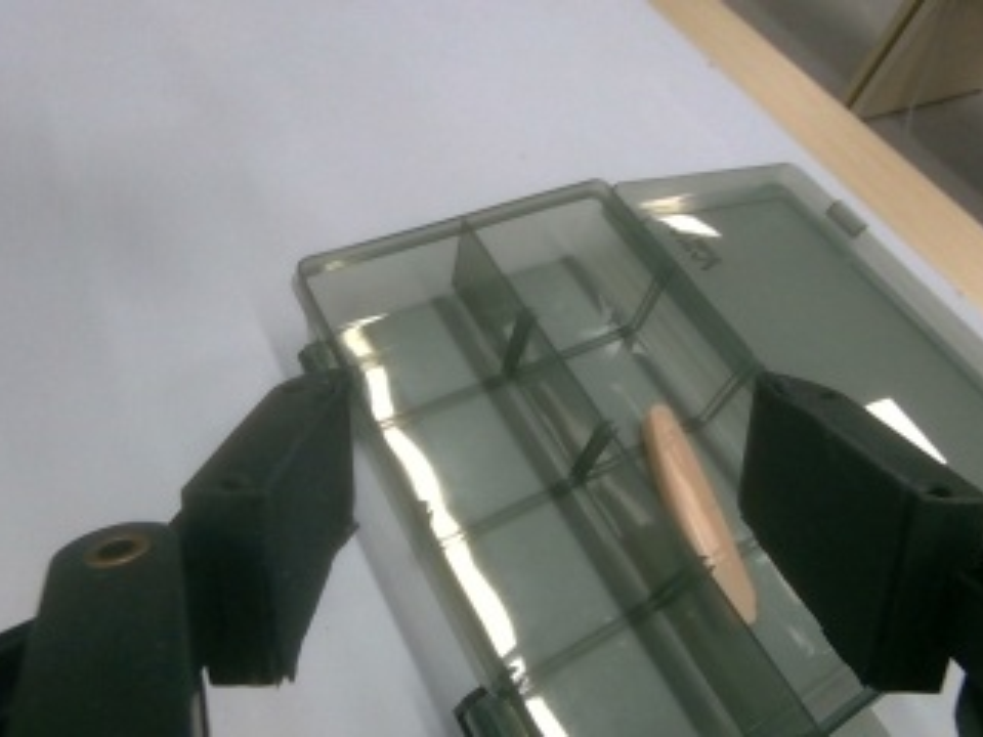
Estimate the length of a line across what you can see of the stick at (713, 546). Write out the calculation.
Actual size: about 7.6 cm
Opposite edges: (648, 416), (751, 622)
Size in pixels = sqrt((751 - 648)^2 + (622 - 416)^2) = 230 px
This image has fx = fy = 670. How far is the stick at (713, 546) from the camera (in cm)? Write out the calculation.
Distance from the camera = focal length * actual size / size in pixels = 670 * 7.6 / 230 = 22.1 cm
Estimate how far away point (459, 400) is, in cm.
24.8
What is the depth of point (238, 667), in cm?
7.0
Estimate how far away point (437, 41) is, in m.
0.38
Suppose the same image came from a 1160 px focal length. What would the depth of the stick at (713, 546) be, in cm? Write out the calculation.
Distance from the camera = focal length * actual size / size in pixels = 1160 * 7.6 / 230 = 38.3 cm
